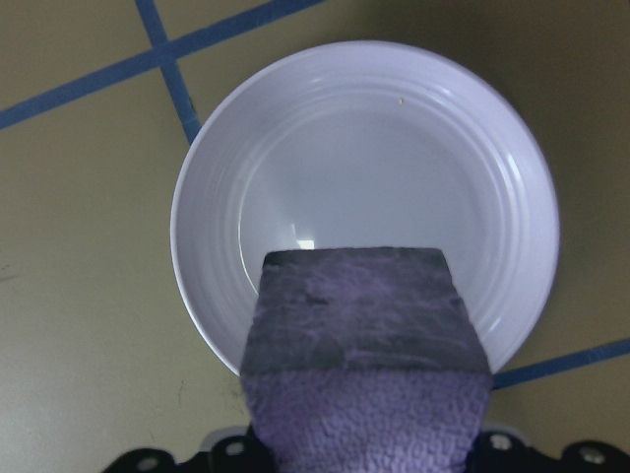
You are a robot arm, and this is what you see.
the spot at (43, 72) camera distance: 0.25 meters
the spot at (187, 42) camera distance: 0.24 meters
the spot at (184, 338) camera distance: 0.28 meters
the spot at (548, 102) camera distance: 0.24 meters
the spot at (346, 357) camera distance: 0.10 meters
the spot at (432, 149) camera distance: 0.24 meters
